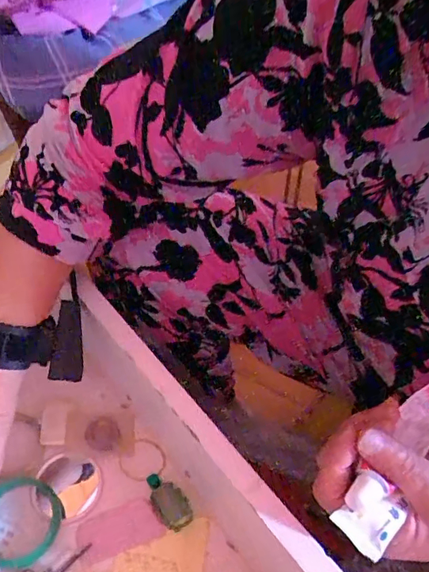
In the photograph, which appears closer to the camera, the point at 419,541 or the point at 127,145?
the point at 419,541

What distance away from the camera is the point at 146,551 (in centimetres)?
37.4

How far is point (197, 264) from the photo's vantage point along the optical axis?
0.438 m

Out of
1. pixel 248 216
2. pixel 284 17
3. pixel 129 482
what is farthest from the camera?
pixel 248 216

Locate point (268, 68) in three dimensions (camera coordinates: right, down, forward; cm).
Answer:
(2.9, -11.8, 26.2)

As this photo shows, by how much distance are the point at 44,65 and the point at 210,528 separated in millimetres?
489

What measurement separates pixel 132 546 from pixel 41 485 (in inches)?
4.05

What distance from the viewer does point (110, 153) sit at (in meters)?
0.319

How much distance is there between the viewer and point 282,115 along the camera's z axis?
287 millimetres

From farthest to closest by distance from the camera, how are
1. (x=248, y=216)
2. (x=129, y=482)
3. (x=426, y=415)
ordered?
(x=248, y=216), (x=129, y=482), (x=426, y=415)

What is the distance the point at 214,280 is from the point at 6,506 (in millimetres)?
288

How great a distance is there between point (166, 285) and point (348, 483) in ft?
0.828

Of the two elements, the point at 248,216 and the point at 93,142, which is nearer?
the point at 93,142

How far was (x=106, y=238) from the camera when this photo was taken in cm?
36.5

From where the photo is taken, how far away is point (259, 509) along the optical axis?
0.942ft

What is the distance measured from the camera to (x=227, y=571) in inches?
14.40

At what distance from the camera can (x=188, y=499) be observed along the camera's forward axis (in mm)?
399

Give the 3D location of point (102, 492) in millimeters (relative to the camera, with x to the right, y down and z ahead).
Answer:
(-105, 194, 406)

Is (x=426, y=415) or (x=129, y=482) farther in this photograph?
(x=129, y=482)

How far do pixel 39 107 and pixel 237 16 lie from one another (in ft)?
1.134

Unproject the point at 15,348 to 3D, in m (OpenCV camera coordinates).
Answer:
(-0.159, 0.050, 0.347)

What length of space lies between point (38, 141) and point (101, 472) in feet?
0.977

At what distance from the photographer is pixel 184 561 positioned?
0.370 m
